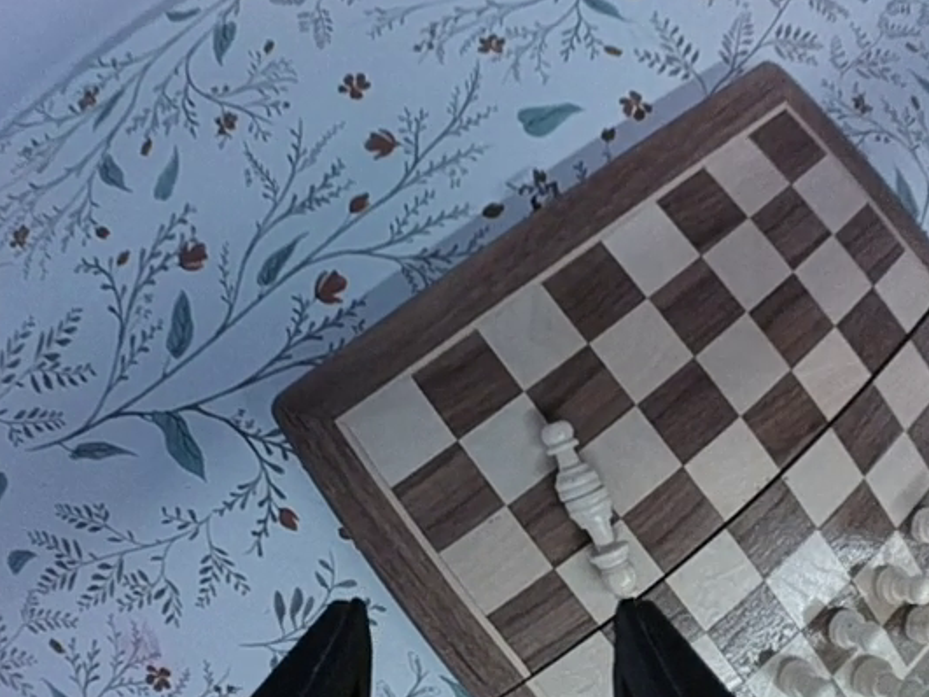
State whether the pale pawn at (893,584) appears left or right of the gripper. right
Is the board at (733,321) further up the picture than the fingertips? yes
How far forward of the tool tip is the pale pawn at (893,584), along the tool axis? about 6.5 centimetres
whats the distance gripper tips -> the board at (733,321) about 17.3 centimetres
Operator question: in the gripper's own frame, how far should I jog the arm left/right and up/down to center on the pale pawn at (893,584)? 16.3 centimetres right, then 8.9 centimetres down
